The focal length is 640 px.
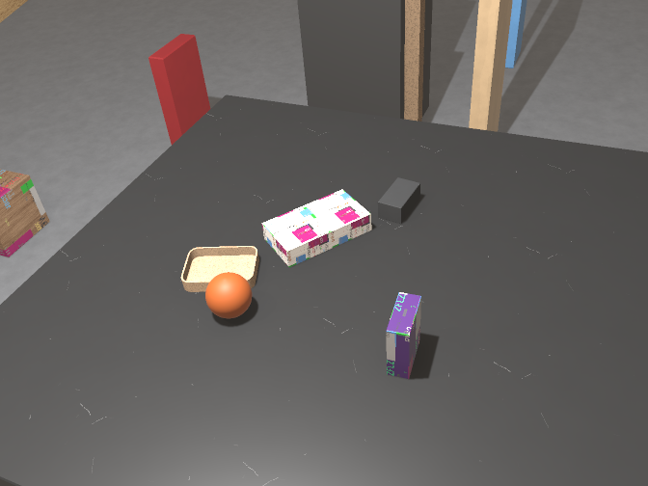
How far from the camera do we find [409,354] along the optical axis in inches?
33.47

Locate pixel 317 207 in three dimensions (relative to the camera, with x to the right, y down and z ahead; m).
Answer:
(-0.011, -0.063, 1.139)

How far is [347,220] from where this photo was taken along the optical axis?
3.627 ft

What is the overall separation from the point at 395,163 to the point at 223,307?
521 mm

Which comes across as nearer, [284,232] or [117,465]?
[117,465]

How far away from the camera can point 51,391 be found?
0.92 metres

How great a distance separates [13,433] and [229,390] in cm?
29.5

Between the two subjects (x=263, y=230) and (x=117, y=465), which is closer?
(x=117, y=465)

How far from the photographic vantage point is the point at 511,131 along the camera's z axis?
8.590ft

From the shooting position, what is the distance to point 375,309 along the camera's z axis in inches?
39.04

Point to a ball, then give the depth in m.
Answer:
(229, 295), 0.953 m

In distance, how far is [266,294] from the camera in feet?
3.39

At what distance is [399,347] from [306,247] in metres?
0.29

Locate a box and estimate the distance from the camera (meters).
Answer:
(403, 335), 0.829 meters

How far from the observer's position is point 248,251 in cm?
110.2

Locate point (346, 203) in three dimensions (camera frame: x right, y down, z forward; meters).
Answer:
(0.041, -0.070, 1.142)

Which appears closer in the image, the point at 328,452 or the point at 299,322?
the point at 328,452

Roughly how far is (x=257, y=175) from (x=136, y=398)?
0.56 m

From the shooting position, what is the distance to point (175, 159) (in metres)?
1.37
